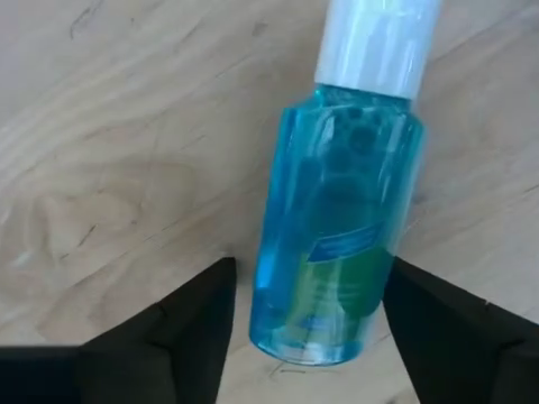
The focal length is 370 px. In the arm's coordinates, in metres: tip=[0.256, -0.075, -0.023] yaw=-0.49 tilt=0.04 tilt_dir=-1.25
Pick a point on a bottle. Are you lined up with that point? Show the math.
Bottle: pixel (348, 152)
Going straight down, the gripper lands at: (306, 268)
Error right in the image: about 0.005 m
Error up in the image: about 0.042 m
Image right, in the arm's axes = (cos(yaw), sin(yaw)) = (cos(-0.49), sin(-0.49)) = (0.882, -0.471)
Image up, in the arm's axes = (-sin(yaw), cos(yaw)) = (0.471, 0.882)
Move = error right * image right + error up * image up = 0.005 * (0.882, -0.471) + 0.042 * (0.471, 0.882) = (0.024, 0.035) m
New position = tip + move = (0.256, -0.075) + (0.024, 0.035) = (0.280, -0.040) m
Distance to move = sqrt(0.024^2 + 0.035^2) = 0.042 m
Lined up (within 0.02 m)? 0.042 >= 0.02, so no
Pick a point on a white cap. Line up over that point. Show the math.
White cap: pixel (377, 29)
Going straight down, the gripper lands at: (306, 268)
Error right in the image: about 0.009 m
Error up in the image: about 0.064 m
Image right, in the arm's axes = (cos(yaw), sin(yaw)) = (cos(-0.49), sin(-0.49)) = (0.882, -0.471)
Image up, in the arm's axes = (-sin(yaw), cos(yaw)) = (0.471, 0.882)
Move = error right * image right + error up * image up = 0.009 * (0.882, -0.471) + 0.064 * (0.471, 0.882) = (0.038, 0.052) m
New position = tip + move = (0.256, -0.075) + (0.038, 0.052) = (0.294, -0.023) m
Distance to move = sqrt(0.038^2 + 0.052^2) = 0.064 m
Lined up already (within 0.02 m)? 0.064 >= 0.02, so no
